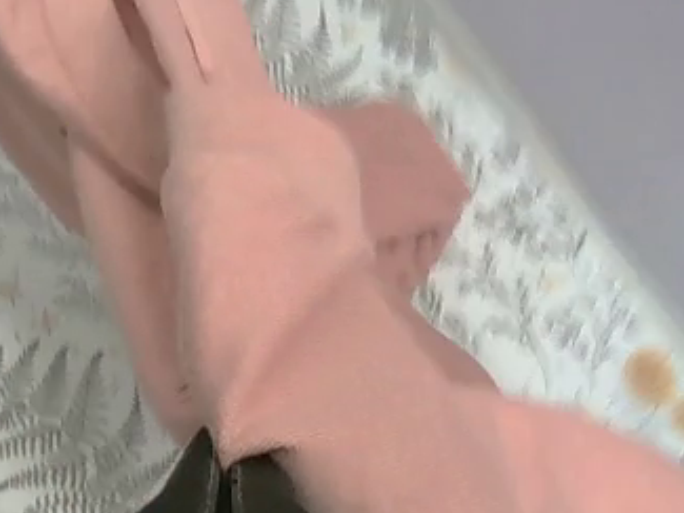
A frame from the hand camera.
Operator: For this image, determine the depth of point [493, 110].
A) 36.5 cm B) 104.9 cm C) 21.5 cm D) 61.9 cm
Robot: D)
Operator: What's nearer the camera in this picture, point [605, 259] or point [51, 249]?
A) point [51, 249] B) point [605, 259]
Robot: A)
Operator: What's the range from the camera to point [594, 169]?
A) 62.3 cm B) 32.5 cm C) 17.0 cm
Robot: A)
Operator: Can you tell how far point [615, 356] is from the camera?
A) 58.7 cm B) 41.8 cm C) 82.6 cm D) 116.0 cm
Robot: A)
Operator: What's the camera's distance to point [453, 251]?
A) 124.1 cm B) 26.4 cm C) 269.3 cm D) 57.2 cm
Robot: D)
